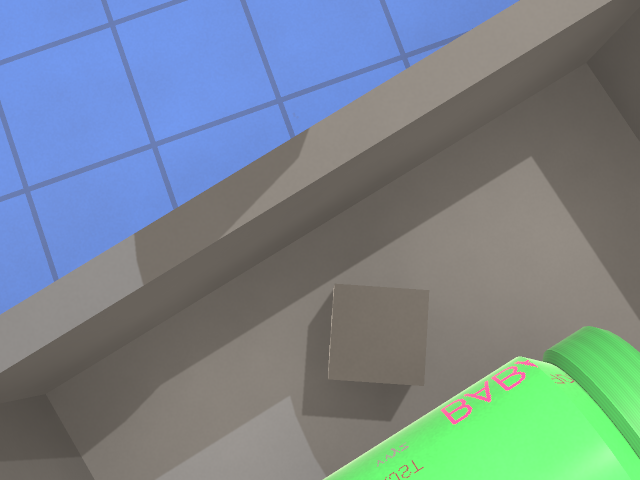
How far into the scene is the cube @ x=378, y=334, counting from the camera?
213 mm.
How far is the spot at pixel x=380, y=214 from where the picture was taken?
241 mm.
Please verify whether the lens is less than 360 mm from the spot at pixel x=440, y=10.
Yes.
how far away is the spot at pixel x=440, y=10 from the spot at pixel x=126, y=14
93 mm.
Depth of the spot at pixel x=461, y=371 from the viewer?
236 mm.
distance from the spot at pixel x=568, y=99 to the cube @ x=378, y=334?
91 mm.
